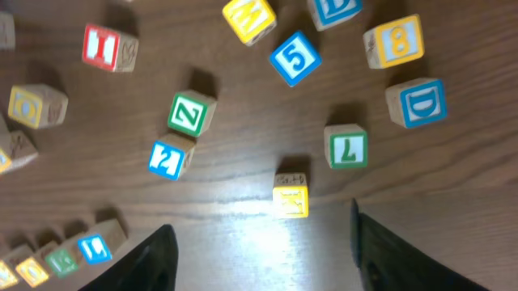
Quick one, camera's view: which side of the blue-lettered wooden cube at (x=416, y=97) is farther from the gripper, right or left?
right
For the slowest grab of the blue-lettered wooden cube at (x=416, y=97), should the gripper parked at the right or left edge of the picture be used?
left
